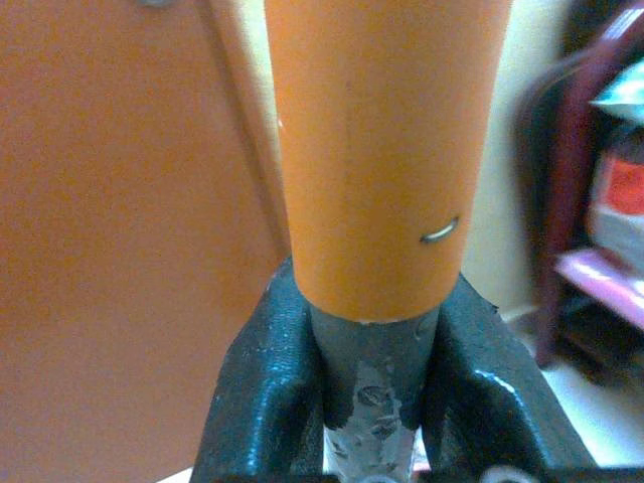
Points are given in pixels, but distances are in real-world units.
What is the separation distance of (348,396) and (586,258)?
852 millimetres

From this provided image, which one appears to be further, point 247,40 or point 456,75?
point 247,40

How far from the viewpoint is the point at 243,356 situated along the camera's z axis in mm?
63

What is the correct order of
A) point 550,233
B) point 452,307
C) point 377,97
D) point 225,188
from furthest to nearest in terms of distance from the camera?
point 550,233, point 225,188, point 452,307, point 377,97

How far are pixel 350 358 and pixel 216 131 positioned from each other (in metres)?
0.589

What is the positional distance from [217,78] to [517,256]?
71.5 centimetres

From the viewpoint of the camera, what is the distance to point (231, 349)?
67 millimetres

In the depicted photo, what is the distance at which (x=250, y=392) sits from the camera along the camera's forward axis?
0.057m

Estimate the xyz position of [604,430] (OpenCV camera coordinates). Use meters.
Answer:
(0.560, 0.382, 0.820)

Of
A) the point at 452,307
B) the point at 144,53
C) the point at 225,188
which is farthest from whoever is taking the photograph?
the point at 225,188

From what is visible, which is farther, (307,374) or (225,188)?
(225,188)

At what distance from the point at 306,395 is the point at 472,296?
0.110ft

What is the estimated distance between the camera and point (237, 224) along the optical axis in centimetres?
67.9

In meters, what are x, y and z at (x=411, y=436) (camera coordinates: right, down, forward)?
(0.016, 0.037, 0.076)

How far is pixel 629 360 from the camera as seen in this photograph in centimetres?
79.0

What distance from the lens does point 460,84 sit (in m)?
0.048

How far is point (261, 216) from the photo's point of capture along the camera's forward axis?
0.685 metres

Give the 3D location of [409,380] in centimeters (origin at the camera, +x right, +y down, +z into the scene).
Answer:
(1.3, 2.3, 6.6)

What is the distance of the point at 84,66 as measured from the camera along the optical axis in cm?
51.4

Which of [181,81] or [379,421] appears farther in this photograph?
[181,81]

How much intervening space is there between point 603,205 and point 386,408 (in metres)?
0.797

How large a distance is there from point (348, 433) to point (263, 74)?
0.578 meters

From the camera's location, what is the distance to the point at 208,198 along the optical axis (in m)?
0.643
